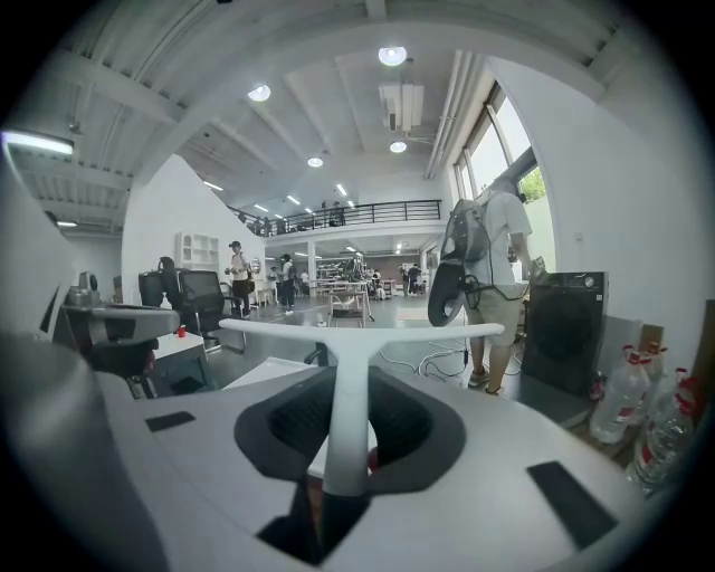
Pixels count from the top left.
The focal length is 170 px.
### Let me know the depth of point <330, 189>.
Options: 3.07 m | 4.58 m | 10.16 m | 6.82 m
6.82 m

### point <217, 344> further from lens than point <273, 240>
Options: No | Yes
No

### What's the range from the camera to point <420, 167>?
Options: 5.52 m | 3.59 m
5.52 m

